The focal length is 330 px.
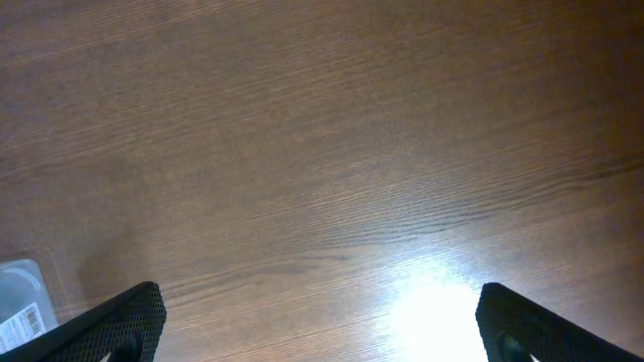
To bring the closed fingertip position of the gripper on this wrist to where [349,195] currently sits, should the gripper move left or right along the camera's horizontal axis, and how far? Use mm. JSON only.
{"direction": "right", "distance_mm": 33}

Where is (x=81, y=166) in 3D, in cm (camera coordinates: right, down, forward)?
(-24.1, -1.4, 32.8)

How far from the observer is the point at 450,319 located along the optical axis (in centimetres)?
36.9

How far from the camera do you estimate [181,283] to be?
347 mm

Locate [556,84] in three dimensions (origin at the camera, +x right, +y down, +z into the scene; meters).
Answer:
(0.255, -0.102, 0.346)

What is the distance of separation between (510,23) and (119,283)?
49.3 cm

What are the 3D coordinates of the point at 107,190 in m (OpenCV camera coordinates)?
(-0.217, 0.011, 0.332)

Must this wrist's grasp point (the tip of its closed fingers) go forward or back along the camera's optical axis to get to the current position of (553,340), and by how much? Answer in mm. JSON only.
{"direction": "back", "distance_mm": 29}

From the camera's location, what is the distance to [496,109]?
34.5 cm

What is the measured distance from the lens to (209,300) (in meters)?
0.351

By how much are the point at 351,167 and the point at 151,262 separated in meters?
0.234

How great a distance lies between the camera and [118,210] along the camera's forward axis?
335 mm

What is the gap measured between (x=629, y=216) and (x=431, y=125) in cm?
25.6

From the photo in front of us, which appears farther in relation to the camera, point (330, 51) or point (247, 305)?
point (247, 305)

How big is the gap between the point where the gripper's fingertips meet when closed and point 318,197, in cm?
25.1

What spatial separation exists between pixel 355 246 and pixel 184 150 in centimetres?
20.5

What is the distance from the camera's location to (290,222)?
1.136 ft

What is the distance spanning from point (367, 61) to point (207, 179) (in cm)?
20.4

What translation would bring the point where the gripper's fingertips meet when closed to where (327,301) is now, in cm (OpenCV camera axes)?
(1.0, 9.9, 26.4)

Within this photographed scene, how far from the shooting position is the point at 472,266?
0.364m

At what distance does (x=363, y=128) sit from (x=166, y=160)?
0.672 ft

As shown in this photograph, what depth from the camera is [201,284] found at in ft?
1.143

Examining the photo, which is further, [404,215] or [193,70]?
[404,215]

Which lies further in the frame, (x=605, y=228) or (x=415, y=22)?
(x=605, y=228)

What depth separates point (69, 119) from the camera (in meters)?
0.322
